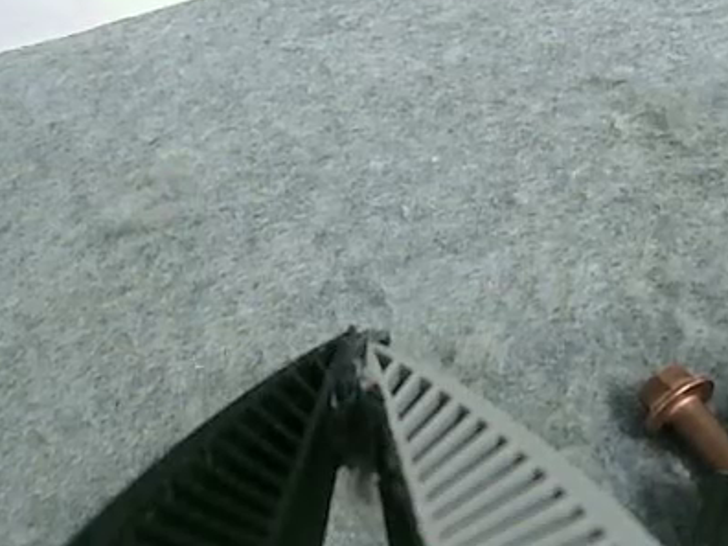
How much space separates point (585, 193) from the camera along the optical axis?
0.894ft

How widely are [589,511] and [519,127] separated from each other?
0.23 m

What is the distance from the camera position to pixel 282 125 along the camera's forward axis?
0.34 m

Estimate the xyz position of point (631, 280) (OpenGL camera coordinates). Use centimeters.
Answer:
(7.9, -0.2, -24.4)

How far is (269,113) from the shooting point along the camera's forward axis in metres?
0.34

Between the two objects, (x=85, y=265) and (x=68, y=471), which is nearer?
(x=68, y=471)

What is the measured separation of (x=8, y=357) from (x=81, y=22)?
22.1 cm

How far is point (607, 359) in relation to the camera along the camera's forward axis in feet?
0.75

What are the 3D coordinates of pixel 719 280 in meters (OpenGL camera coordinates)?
(0.103, -0.002, -0.237)

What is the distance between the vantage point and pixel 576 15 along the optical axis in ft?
1.13

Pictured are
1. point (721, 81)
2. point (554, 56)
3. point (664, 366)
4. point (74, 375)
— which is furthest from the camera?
point (554, 56)

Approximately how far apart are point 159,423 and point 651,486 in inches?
5.44

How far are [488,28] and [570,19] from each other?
0.04 metres

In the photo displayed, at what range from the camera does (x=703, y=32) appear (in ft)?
1.04

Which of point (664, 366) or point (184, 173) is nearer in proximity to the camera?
point (664, 366)

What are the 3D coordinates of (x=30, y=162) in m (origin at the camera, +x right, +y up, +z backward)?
(-0.142, 0.047, -0.359)

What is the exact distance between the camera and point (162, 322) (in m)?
0.28

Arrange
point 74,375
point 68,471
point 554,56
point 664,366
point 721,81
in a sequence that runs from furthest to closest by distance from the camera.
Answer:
point 554,56
point 721,81
point 74,375
point 68,471
point 664,366

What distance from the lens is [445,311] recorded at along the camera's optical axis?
0.25 m

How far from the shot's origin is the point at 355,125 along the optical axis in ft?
1.07

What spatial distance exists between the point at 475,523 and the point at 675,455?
0.430 ft

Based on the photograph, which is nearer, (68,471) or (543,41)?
(68,471)

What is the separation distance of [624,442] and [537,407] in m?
0.02
